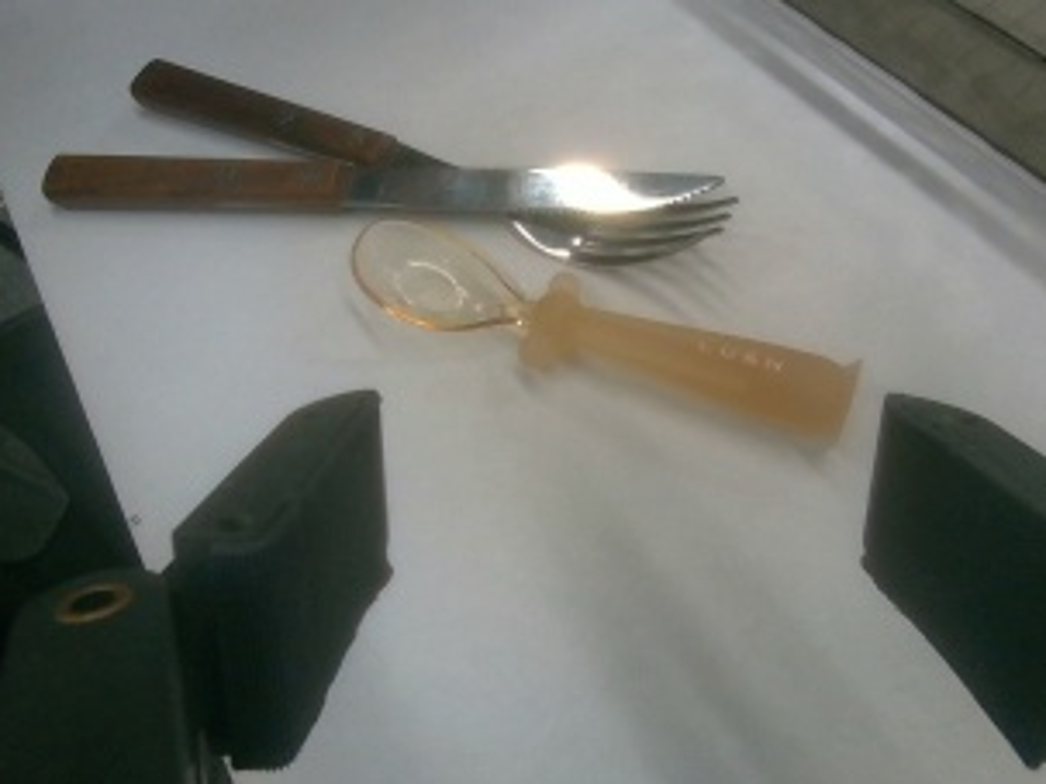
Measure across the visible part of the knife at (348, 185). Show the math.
Real size ≈ 19.8 cm
Edge pixels: (46, 179), (702, 193)
Size in pixels = √((702 − 46)² + (193 − 179)²) = 656 px
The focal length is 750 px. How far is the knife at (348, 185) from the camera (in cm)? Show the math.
Depth = focal length × real size / size in pixels = 750 × 19.8 / 656 = 22.6 cm
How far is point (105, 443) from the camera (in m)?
0.20
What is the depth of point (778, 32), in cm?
23.9
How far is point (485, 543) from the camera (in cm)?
17.4
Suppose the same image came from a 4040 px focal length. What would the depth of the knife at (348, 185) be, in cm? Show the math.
Depth = focal length × real size / size in pixels = 4040 × 19.8 / 656 = 121.9 cm
